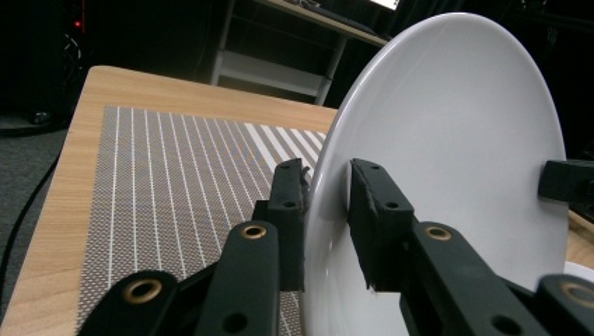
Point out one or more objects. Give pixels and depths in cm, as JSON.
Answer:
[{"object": "white plate", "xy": [449, 161], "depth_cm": 16.5}, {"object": "placemat", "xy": [174, 174], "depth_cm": 25.8}]

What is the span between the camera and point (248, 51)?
1.85 m

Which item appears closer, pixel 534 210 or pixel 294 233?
pixel 294 233

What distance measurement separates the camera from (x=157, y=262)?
183 millimetres

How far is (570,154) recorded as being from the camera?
118.7 cm

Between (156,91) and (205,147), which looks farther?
(156,91)

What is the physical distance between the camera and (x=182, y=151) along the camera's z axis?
0.29m

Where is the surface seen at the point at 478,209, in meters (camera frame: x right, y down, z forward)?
(0.106, 0.024, 0.177)

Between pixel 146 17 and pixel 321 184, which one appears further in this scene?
pixel 146 17

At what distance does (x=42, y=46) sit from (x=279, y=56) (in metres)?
1.21

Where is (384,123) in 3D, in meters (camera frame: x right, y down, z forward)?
(0.035, -0.018, 0.124)

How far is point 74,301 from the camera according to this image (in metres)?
0.15

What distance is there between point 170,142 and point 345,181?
24.3 centimetres

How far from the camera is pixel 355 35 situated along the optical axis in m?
1.52

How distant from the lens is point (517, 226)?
0.601ft

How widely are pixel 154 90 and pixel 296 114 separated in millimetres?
206

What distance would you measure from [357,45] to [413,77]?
7.481ft

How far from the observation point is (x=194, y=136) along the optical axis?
0.32 meters
